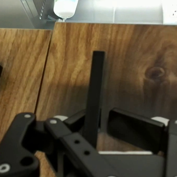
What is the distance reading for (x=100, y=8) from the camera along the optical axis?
2.067 ft

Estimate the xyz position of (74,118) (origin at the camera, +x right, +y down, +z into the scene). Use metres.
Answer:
(-0.009, 0.020, 0.128)

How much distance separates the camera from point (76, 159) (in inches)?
3.42

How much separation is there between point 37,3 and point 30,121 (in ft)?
1.43

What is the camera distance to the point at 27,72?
18.9cm

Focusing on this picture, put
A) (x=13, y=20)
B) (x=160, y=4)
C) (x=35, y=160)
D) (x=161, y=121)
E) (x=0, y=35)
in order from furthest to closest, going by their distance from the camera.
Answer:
1. (x=160, y=4)
2. (x=13, y=20)
3. (x=0, y=35)
4. (x=161, y=121)
5. (x=35, y=160)

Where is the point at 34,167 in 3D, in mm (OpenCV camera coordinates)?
(-25, 37, 87)

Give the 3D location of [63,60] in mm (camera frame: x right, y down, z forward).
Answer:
(-25, -28, 187)

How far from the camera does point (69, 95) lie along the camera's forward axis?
0.17 m

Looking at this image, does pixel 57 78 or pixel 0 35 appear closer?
pixel 57 78

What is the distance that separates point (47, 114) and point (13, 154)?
3.17 inches

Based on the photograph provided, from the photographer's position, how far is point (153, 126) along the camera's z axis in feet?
0.40

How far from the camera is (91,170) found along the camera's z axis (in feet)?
0.25

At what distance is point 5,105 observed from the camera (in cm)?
17.9

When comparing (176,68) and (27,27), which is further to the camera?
(27,27)

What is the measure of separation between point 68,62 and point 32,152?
0.11 m

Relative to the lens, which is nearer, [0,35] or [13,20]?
[0,35]

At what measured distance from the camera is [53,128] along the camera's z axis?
11.2 cm

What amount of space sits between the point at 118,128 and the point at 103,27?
0.10 metres

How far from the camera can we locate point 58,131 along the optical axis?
0.358ft

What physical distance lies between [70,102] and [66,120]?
0.05 m

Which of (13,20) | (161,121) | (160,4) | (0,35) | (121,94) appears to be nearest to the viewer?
(161,121)

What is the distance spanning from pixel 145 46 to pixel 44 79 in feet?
0.32
